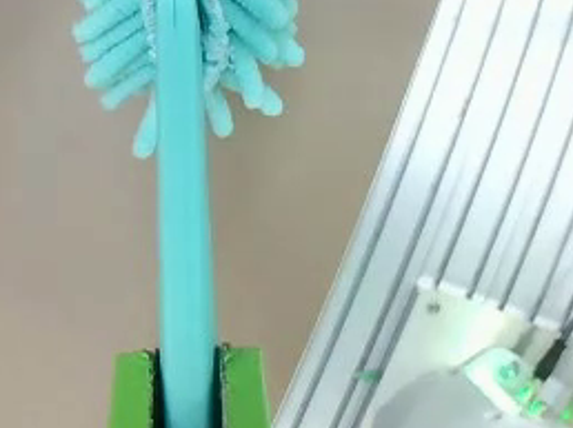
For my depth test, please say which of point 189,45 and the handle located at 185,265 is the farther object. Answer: point 189,45
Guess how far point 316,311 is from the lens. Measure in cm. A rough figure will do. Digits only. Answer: 49
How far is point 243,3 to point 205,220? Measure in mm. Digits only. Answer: 63
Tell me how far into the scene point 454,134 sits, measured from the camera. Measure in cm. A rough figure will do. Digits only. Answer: 62
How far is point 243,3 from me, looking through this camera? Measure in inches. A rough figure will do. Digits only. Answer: 8
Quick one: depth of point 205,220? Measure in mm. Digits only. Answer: 156
